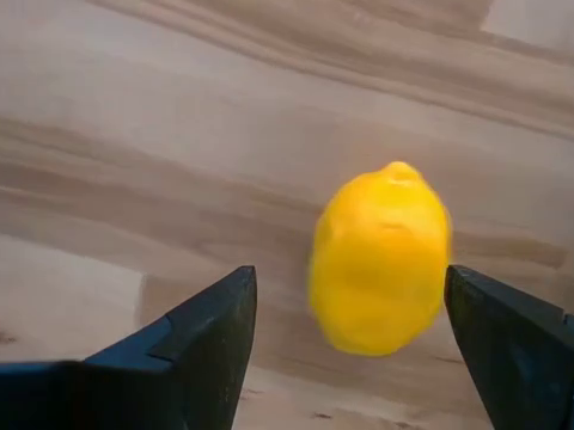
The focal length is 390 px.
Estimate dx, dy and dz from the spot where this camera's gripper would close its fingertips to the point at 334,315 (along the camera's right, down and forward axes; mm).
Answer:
(-4, 15, 20)

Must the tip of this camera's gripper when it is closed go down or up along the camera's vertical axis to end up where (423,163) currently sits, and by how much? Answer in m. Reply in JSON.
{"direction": "up", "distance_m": 0.040}

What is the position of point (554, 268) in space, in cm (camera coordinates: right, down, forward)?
(11.6, 2.3, 15.8)

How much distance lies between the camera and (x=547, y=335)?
63mm

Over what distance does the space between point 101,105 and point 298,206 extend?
9.3 centimetres

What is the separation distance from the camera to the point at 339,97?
157mm

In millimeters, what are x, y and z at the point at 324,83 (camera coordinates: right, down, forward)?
(16, -54, 157)

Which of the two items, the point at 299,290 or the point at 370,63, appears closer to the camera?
the point at 370,63

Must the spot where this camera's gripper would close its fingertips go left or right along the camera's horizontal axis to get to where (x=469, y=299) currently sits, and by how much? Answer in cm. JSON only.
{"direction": "right", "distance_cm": 2.3}

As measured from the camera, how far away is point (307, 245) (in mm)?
171

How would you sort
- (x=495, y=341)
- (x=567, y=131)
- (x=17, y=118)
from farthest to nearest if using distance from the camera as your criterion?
(x=17, y=118)
(x=567, y=131)
(x=495, y=341)

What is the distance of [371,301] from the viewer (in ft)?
0.403

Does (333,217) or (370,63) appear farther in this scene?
(370,63)

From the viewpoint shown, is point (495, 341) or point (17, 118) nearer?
point (495, 341)

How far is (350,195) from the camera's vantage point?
0.417 ft

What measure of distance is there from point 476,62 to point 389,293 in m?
0.099

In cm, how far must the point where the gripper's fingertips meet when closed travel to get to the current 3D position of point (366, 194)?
3.0

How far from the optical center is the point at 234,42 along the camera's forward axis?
6.22 inches

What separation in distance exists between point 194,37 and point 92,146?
0.064 metres

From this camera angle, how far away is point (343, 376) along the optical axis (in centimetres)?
18.1

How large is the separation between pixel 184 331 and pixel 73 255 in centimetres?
14.3

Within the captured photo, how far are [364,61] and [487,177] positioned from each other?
0.070 metres

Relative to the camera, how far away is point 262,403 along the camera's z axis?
0.622 feet

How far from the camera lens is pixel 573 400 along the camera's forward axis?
5.7 centimetres

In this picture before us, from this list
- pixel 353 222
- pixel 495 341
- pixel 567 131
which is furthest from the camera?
pixel 567 131

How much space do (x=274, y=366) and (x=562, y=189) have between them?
15.0 cm

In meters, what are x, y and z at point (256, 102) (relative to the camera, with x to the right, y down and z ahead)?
(-0.012, -0.047, 0.162)
